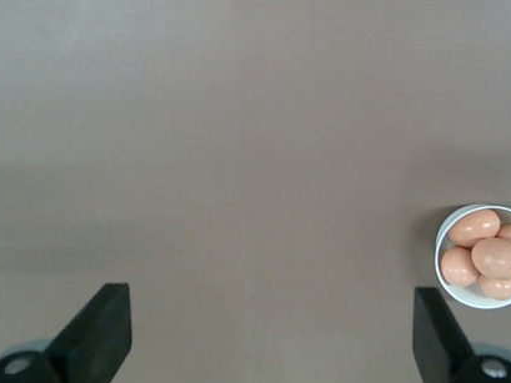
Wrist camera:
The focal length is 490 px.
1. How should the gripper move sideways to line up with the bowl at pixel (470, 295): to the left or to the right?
Right.
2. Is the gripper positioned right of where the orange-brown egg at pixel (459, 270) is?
No.
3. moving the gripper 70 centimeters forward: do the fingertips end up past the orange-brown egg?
Yes.
